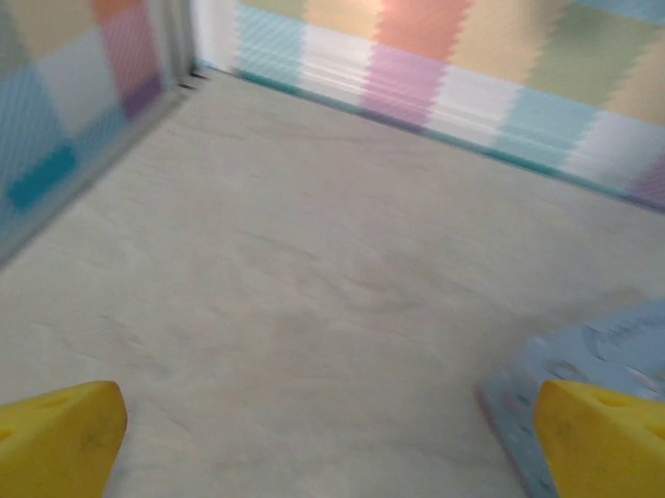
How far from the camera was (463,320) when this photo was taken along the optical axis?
13.66 inches

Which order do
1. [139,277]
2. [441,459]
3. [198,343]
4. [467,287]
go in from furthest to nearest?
1. [467,287]
2. [139,277]
3. [198,343]
4. [441,459]

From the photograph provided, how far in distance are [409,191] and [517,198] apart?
0.125m

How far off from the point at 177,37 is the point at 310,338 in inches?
17.37

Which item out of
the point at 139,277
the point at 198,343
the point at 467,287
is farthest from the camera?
the point at 467,287

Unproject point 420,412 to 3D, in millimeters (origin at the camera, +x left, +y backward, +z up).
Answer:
(-68, -295, -118)

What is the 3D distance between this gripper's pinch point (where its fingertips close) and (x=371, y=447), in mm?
210

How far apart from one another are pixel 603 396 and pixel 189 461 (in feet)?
0.819

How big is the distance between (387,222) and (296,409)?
200mm

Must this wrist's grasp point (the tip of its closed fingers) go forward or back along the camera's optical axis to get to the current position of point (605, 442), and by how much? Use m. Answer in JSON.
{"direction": "back", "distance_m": 0.020}

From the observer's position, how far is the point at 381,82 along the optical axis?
50.2 centimetres

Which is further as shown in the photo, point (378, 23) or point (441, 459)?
point (378, 23)

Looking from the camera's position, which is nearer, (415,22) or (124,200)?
(124,200)

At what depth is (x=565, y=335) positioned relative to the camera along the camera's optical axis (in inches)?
10.23

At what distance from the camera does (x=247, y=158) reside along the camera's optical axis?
437mm

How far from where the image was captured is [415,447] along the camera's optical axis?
11.01 inches

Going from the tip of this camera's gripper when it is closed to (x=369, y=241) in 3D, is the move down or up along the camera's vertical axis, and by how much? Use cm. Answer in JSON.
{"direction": "up", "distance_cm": 4.4}

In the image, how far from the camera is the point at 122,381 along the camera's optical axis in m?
0.282

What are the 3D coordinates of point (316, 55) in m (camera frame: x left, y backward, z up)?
(0.013, -0.505, 0.243)

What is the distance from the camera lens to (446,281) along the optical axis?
1.214 feet

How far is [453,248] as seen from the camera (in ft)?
1.297

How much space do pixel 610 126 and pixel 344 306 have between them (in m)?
0.371

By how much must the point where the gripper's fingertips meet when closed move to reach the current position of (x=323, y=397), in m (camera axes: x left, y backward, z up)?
(0.003, -0.200, -0.071)

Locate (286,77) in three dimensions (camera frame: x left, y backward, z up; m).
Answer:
(0.054, -0.540, 0.230)

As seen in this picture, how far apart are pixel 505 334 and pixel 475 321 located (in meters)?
0.027

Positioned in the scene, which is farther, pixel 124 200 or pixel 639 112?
pixel 639 112

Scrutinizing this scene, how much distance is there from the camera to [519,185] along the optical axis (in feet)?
1.531
